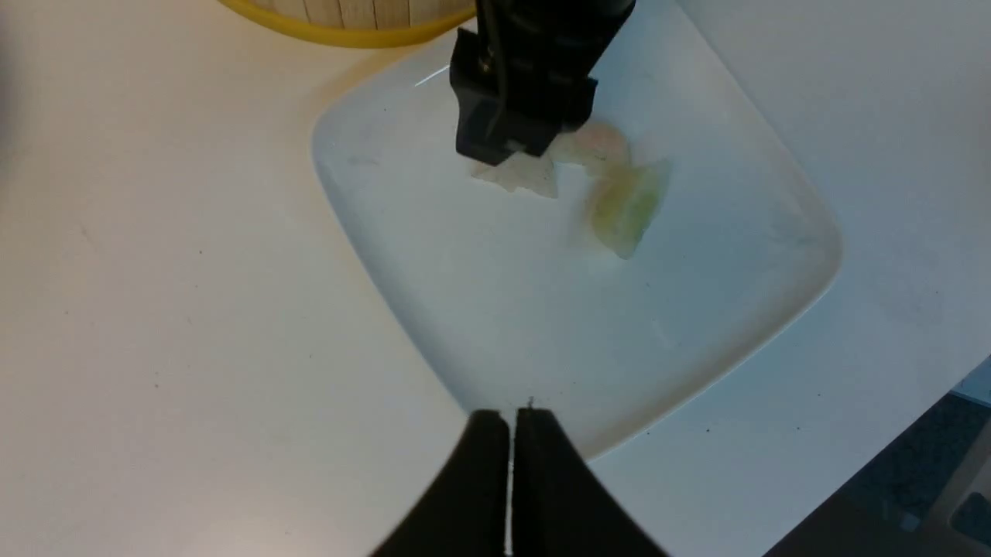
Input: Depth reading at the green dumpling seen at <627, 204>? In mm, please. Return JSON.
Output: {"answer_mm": 376}
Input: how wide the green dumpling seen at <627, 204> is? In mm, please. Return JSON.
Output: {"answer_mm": 36}
